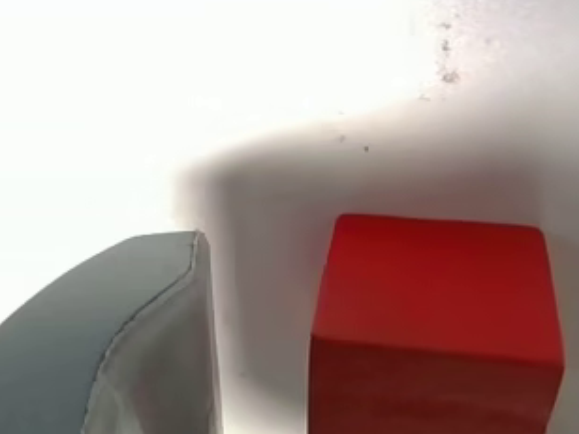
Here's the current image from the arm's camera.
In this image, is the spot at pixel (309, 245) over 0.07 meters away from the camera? yes
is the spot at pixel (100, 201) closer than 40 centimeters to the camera yes
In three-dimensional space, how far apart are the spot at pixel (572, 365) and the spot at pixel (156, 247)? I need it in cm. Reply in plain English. The direct distance between the spot at pixel (572, 365) and the spot at pixel (156, 247) works out to 10.3 centimeters.
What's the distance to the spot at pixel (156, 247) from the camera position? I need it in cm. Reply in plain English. The distance between the lens and the spot at pixel (156, 247) is 11.2 centimeters.
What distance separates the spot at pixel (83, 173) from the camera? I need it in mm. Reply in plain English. Along the camera's viewing axis, the spot at pixel (83, 173) is 160 millimeters out.
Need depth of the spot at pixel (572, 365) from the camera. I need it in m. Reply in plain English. Along the camera's viewing axis, the spot at pixel (572, 365) is 0.167 meters out.
